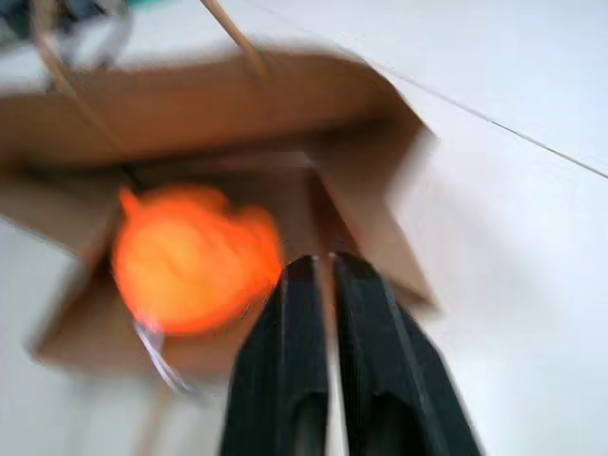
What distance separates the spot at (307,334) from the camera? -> 2.5 in.
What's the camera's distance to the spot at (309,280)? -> 3.0 in.
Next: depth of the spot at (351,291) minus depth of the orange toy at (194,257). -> -3.9 in.
